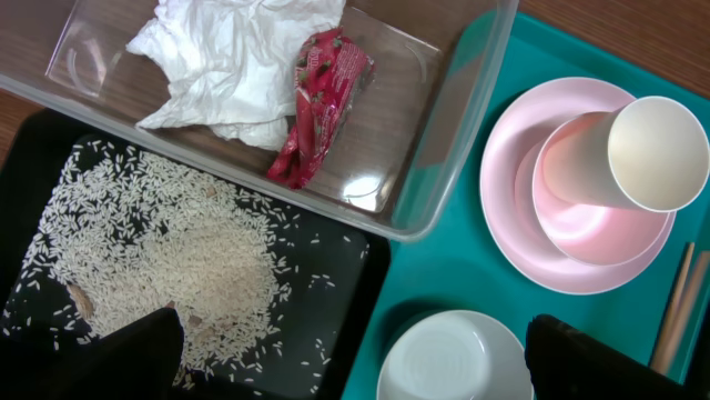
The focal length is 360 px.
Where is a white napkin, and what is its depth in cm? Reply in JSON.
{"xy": [223, 43], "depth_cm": 26.0}
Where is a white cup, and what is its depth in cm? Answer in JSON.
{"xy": [629, 162], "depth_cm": 26.3}
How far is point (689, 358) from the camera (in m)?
0.328
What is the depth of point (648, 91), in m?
0.341
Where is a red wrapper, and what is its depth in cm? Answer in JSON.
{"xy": [334, 66], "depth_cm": 26.1}
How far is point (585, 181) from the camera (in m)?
0.259
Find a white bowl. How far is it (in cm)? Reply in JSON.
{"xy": [455, 360], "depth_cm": 30.8}
